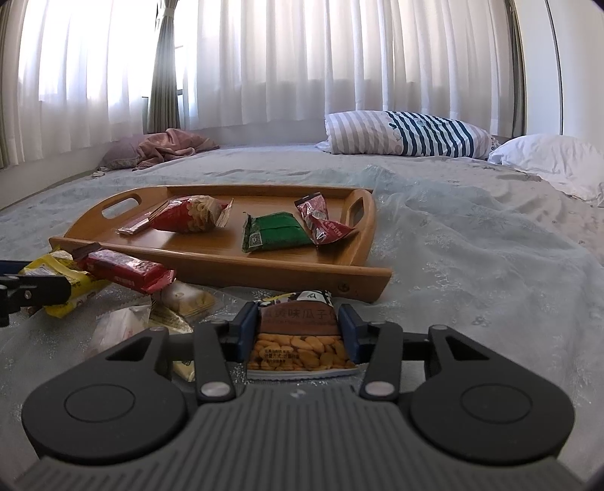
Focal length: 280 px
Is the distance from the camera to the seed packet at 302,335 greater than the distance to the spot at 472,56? no
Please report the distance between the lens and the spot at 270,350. approx. 11.2cm
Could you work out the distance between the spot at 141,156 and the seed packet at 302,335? approx. 124.2cm
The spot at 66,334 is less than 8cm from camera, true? no
